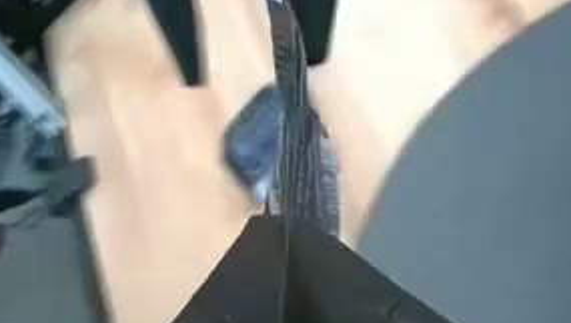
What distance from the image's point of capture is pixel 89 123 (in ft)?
1.715

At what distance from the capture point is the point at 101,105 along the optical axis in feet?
1.703

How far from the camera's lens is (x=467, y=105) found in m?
0.344

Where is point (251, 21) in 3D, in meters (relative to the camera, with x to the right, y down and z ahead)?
(-0.024, -0.096, 0.443)

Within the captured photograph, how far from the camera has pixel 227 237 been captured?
1.377 ft

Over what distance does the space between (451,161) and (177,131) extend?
20.3cm

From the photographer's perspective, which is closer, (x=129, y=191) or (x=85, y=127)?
(x=129, y=191)

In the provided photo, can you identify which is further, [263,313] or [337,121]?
[337,121]

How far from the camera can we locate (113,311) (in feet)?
1.527

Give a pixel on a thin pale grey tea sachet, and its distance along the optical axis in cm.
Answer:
(295,121), 13.2 cm

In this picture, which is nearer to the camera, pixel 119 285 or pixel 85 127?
pixel 119 285

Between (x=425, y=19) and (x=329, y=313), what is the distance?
320 mm

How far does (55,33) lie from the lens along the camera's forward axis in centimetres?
57.8

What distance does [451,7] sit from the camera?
1.189 ft

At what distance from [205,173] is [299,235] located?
13.69 inches

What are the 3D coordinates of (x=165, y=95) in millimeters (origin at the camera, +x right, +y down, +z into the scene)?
(-90, -49, 477)

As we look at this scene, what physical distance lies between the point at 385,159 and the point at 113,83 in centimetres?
25.3

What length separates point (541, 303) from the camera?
309 millimetres
